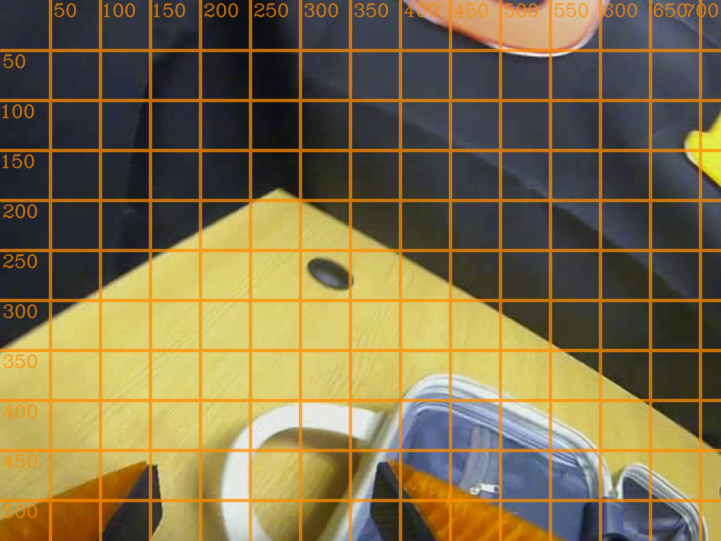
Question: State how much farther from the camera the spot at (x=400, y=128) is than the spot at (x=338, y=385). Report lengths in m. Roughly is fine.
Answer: 0.17

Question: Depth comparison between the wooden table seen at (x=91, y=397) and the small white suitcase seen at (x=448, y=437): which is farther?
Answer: small white suitcase

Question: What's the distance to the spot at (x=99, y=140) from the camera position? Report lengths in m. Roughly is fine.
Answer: 0.45

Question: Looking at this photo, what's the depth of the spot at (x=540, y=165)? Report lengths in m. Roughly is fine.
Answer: 0.45

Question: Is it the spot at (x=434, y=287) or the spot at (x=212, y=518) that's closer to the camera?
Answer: spot at (x=212, y=518)

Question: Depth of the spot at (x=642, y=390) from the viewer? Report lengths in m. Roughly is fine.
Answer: 0.53

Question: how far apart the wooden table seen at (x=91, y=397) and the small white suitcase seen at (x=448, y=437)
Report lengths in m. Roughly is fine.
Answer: 0.21

